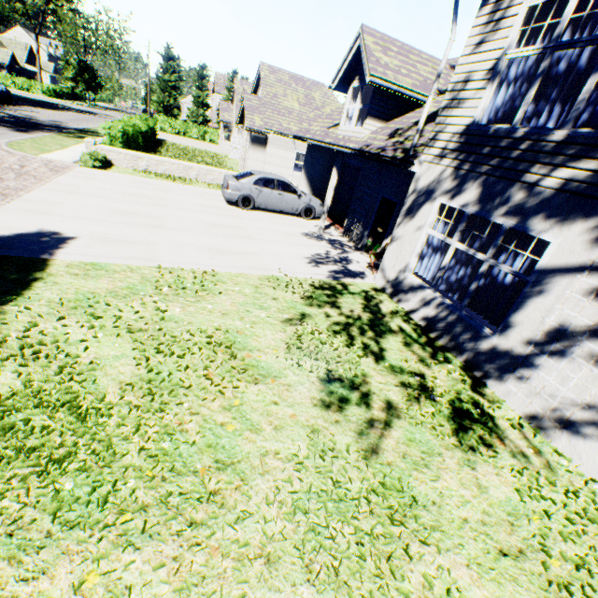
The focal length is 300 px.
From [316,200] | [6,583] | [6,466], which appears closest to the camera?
[6,583]

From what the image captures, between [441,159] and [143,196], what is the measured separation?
414 inches

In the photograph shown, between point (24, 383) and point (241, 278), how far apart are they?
4.51 metres

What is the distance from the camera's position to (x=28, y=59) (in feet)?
200

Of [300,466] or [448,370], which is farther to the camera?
[448,370]

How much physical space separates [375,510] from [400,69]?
1224 cm

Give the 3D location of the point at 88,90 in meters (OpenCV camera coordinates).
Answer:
(-38.58, -38.24, 54.75)

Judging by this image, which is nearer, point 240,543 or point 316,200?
point 240,543

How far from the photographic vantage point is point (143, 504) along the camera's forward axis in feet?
9.05

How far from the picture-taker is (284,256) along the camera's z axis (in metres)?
9.43

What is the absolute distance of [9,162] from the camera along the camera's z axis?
11422 mm

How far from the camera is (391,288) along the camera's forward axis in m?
8.49

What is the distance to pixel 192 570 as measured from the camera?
2.48 m

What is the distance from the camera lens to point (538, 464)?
14.3 ft

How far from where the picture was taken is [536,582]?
299 centimetres

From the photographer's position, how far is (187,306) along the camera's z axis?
229 inches

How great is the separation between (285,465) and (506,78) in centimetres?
804

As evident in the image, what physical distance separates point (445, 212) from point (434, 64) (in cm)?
763

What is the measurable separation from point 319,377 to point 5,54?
81.8 meters

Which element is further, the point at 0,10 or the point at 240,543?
the point at 0,10

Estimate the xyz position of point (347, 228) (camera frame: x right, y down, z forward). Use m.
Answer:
(2.15, -3.15, 13.34)

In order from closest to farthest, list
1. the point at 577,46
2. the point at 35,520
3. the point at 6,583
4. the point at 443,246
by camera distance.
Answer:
the point at 6,583 → the point at 35,520 → the point at 577,46 → the point at 443,246

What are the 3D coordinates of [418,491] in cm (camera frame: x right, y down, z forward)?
(141, 229, 355)
